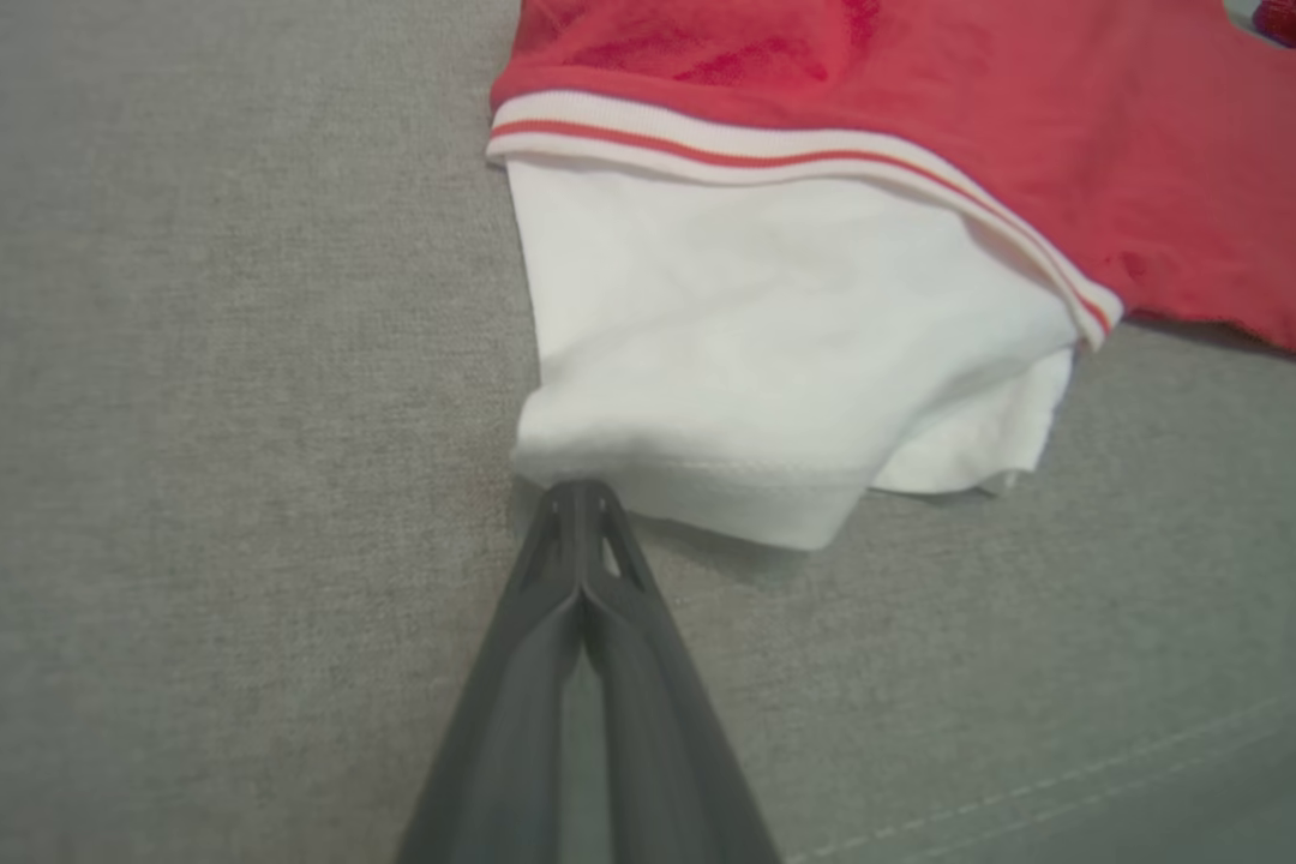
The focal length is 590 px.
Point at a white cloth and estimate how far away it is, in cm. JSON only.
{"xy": [807, 343], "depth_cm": 10.5}
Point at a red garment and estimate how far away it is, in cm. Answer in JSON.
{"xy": [1152, 133], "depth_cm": 19.3}
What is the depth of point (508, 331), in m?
0.122
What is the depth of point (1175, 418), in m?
0.143
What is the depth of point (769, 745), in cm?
10.1
